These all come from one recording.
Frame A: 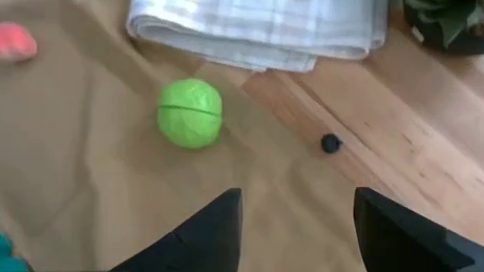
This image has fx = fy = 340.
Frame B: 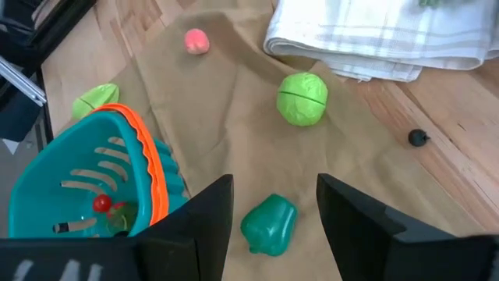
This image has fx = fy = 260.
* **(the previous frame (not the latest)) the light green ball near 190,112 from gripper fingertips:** 6.1 inches
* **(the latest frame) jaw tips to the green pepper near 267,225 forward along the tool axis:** 3.5 inches
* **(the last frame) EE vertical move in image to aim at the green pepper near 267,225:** Down
